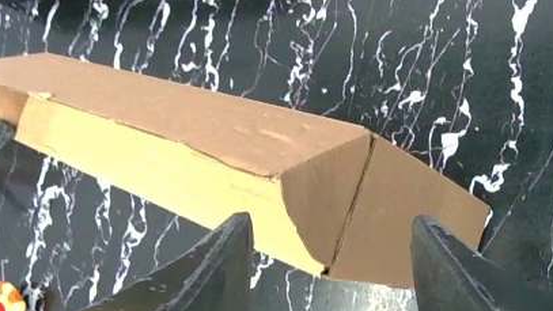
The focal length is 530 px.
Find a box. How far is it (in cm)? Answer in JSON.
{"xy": [333, 194], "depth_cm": 19.2}
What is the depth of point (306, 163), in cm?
17.7
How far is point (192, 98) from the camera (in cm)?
24.8
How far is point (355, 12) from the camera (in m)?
0.463
